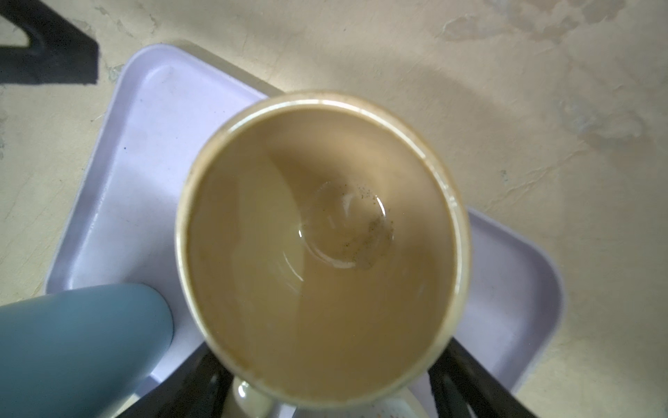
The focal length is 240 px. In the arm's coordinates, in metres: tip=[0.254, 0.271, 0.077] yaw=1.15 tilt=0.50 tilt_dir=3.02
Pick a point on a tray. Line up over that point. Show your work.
Tray: pixel (175, 98)
Spot straight below the gripper: (327, 340)
Gap right in the image ~ -0.120 m
Gap up in the image ~ 0.125 m
Image right, in the arm's axes = (cos(yaw), sin(yaw)) = (cos(1.15), sin(1.15)) = (0.408, 0.913)
Image up, in the arm's axes = (-sin(yaw), cos(yaw)) = (-0.913, 0.408)
Move = gap right * image right + gap up * image up = -0.120 * (0.408, 0.913) + 0.125 * (-0.913, 0.408) = (-0.163, -0.059) m
New position = tip + move = (0.254, 0.271) + (-0.163, -0.059) = (0.091, 0.212) m
Length of the move = sqrt((-0.163)**2 + (-0.059)**2) = 0.173 m
Lined up before the move (within 0.02 m)? 0.173 >= 0.02, so no
